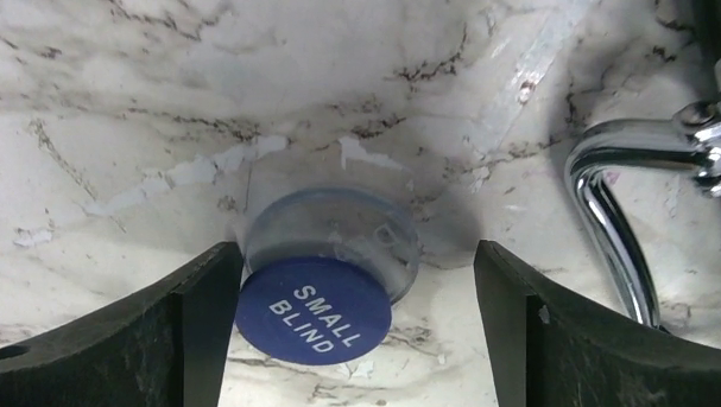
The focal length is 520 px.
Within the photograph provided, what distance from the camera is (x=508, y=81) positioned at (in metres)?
0.12

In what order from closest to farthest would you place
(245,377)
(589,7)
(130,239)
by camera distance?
(589,7)
(130,239)
(245,377)

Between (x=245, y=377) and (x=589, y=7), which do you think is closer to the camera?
(x=589, y=7)

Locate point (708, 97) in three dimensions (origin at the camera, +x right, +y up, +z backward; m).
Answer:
(0.084, 0.026, -0.120)

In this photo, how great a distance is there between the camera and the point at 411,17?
11.1 centimetres

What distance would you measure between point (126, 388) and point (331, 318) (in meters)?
0.08

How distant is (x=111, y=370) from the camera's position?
0.256ft

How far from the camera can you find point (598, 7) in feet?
0.36

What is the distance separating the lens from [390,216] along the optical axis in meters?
0.14

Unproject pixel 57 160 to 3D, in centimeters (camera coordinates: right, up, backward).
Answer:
(-7.8, 1.1, -13.4)

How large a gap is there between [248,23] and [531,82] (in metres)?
0.07

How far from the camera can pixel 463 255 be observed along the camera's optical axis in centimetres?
15.6

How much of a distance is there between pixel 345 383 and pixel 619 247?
0.11m

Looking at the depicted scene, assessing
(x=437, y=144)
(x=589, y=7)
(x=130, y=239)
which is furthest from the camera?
(x=130, y=239)

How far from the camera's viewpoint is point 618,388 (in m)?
0.06

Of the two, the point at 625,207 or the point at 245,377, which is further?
the point at 245,377

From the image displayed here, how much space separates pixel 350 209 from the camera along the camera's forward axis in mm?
143

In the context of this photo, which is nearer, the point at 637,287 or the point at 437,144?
the point at 437,144

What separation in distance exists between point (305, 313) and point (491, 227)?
0.06m

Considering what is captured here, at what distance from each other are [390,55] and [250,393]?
14.5 centimetres

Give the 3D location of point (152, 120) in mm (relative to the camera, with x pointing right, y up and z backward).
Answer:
(-51, 20, -127)

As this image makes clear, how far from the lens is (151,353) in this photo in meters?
0.09

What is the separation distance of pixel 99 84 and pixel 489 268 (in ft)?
0.34
